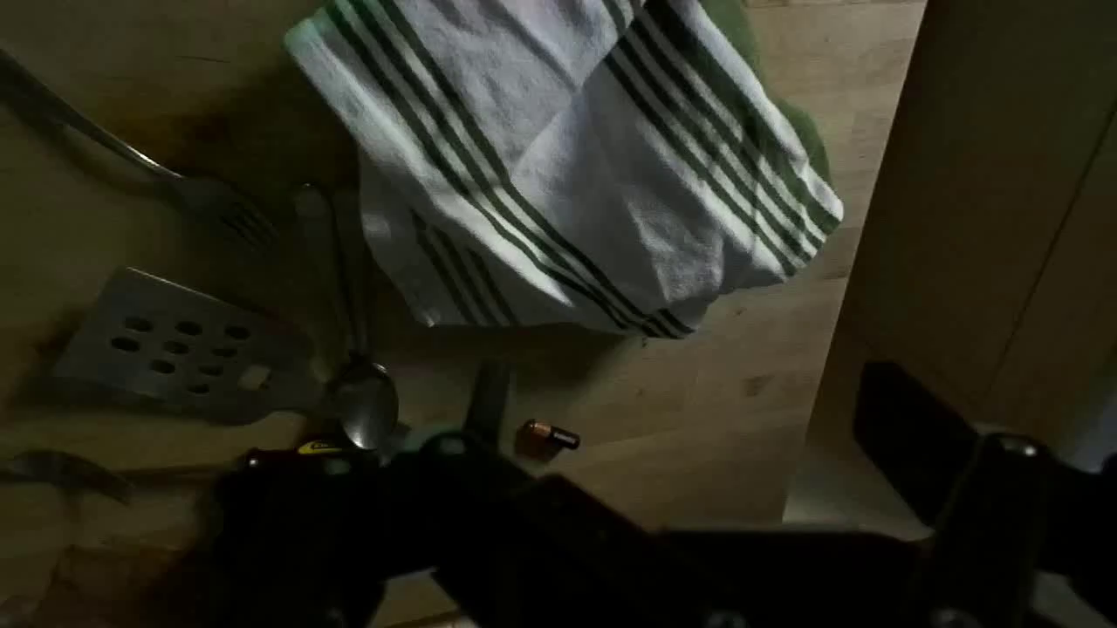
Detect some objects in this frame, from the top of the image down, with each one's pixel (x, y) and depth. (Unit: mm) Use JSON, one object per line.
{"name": "striped dish towel", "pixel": [617, 166], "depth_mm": 377}
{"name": "metal fork", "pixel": [211, 199], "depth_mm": 370}
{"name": "metal slotted spatula", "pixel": [145, 334], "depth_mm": 391}
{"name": "metal spoon", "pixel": [363, 397], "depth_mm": 458}
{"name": "black copper battery", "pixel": [565, 439], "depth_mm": 537}

